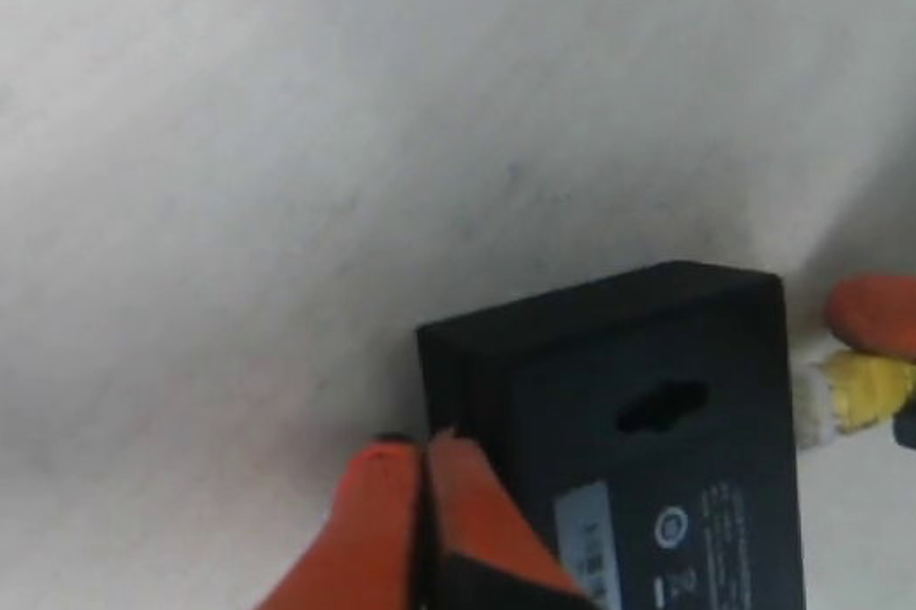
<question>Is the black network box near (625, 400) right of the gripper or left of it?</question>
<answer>The answer is right.</answer>
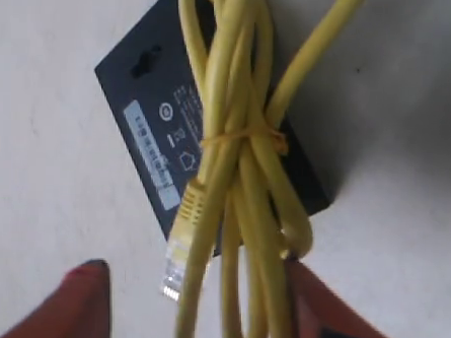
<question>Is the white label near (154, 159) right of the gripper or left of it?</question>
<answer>The answer is left.</answer>
